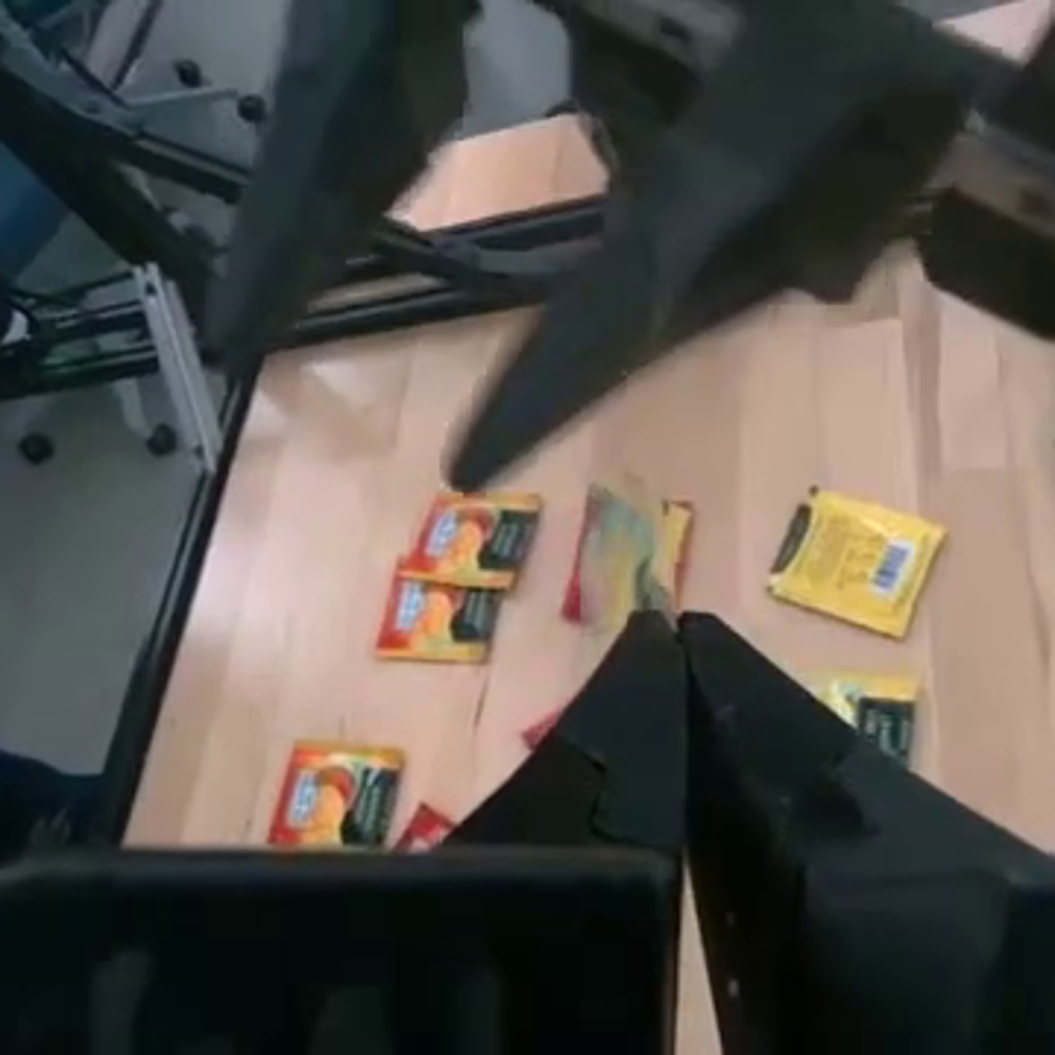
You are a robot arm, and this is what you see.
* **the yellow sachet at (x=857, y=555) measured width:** 7.3 centimeters
